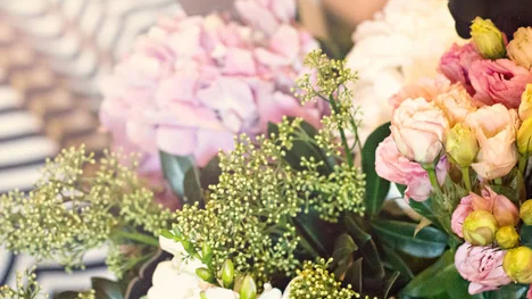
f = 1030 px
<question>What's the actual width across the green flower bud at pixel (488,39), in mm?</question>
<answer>19 mm.</answer>
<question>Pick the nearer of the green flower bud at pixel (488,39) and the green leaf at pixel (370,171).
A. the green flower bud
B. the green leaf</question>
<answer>A</answer>
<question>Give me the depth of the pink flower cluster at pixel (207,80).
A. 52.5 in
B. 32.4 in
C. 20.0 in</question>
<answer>B</answer>
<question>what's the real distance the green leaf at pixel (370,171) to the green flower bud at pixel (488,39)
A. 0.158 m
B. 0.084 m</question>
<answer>A</answer>
